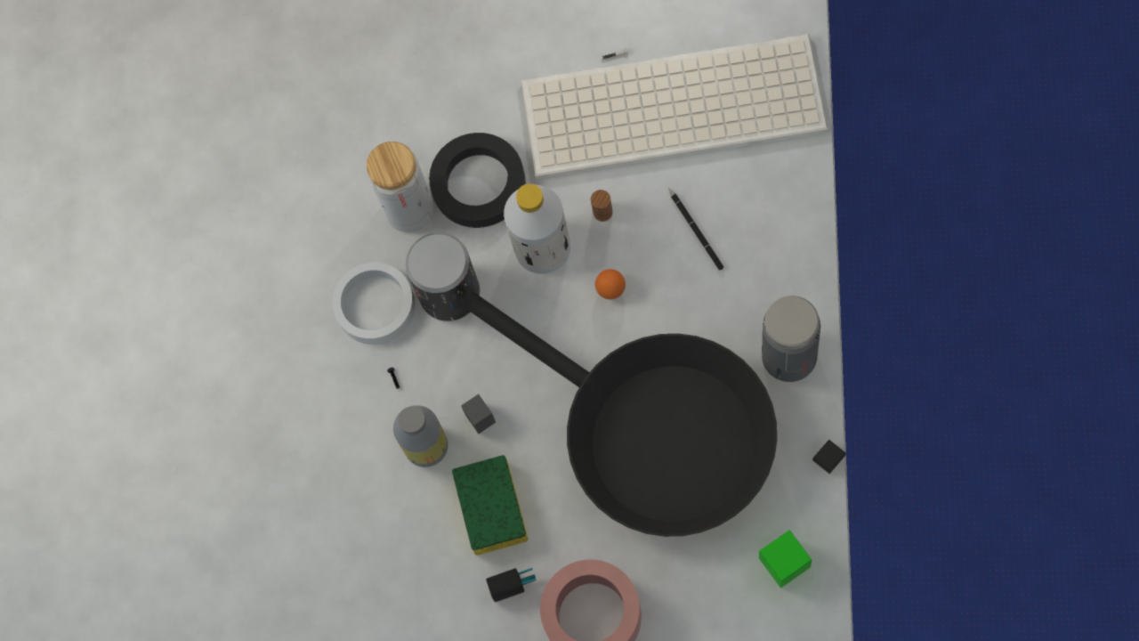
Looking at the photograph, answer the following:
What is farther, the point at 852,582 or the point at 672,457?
the point at 852,582

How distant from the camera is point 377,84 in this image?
8.311 ft

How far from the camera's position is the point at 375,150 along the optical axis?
234.3 centimetres

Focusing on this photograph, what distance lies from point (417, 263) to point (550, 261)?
16.6 centimetres

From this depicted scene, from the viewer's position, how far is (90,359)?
244.6cm

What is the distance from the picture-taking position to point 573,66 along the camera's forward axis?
99.20 inches

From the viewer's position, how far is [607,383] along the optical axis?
7.758ft

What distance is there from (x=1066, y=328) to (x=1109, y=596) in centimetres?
43.8

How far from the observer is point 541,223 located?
7.599ft

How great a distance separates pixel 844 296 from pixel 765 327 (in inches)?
42.97

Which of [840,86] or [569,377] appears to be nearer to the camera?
[569,377]

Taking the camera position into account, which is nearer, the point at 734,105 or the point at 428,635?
the point at 428,635

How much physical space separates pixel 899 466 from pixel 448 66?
1108mm

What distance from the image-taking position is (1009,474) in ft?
10.512

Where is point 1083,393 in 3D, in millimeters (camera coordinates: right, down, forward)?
(818, 115, 3237)

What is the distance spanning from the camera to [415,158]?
7.727 ft

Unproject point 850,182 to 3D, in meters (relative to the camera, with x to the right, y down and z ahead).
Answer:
(0.467, -0.230, 3.384)
